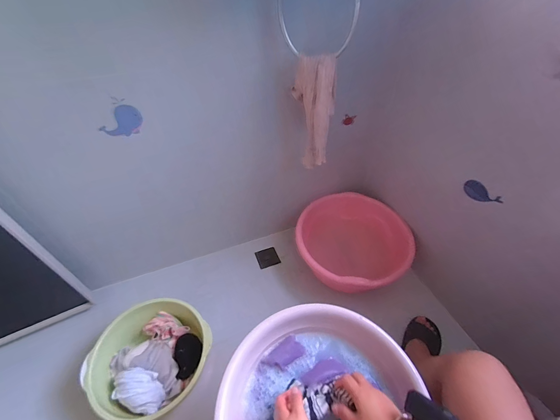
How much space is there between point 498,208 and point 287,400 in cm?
94.2

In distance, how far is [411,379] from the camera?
0.57 metres

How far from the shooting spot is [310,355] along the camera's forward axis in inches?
25.61

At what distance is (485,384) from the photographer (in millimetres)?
504

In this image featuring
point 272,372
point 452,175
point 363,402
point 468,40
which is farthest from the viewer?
point 452,175

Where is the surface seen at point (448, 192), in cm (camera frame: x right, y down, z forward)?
(67.7, -7.0, 110.0)

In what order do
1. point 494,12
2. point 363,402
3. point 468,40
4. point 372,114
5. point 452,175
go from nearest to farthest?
1. point 363,402
2. point 494,12
3. point 468,40
4. point 452,175
5. point 372,114

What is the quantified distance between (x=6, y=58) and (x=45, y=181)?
0.32 meters

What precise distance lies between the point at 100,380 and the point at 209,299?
0.41m

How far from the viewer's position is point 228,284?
3.812ft

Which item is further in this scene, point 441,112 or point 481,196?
point 441,112

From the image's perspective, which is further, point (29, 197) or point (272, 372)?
point (29, 197)

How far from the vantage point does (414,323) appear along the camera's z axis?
103.0cm

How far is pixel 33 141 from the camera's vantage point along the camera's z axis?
75.6 cm

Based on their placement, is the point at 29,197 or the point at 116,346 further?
the point at 116,346

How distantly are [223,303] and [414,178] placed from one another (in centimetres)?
100.7

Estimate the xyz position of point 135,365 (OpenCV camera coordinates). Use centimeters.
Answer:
(-46.6, 50.1, 88.4)

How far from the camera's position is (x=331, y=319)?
66.1 centimetres

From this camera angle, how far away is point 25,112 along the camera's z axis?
2.354ft

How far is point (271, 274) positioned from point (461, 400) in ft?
2.71

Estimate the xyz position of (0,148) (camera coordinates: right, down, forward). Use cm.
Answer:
(-72.0, -15.9, 70.7)

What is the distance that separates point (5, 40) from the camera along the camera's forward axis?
62.9 centimetres

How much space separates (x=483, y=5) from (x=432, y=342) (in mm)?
1093
